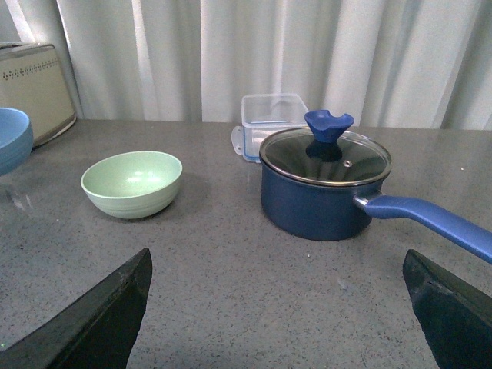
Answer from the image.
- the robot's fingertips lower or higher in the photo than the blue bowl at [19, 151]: lower
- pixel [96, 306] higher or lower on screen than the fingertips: lower
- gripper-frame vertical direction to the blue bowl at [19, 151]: down
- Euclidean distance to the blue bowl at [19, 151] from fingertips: 0.45 metres
